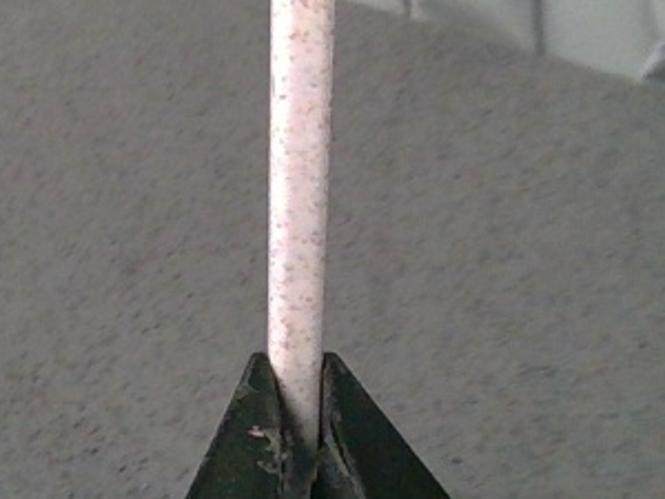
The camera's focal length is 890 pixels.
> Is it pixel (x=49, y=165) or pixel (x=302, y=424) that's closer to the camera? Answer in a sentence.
Of pixel (x=302, y=424) and pixel (x=49, y=165), the one nearer the lens is pixel (x=302, y=424).
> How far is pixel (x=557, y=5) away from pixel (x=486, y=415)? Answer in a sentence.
Pixel (x=486, y=415) lies at a distance from pixel (x=557, y=5) of about 9.7 in.
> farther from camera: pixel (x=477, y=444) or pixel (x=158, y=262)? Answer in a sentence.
Checking pixel (x=477, y=444) against pixel (x=158, y=262), the farther from the camera turns out to be pixel (x=158, y=262).
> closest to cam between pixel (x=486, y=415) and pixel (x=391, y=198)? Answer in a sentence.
Looking at pixel (x=486, y=415) and pixel (x=391, y=198), the camera sits closer to pixel (x=486, y=415).
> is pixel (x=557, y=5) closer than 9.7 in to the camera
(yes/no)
No.
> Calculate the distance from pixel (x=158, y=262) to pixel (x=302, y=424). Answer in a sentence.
As the crow flies, pixel (x=158, y=262) to pixel (x=302, y=424) is 14.0 in.
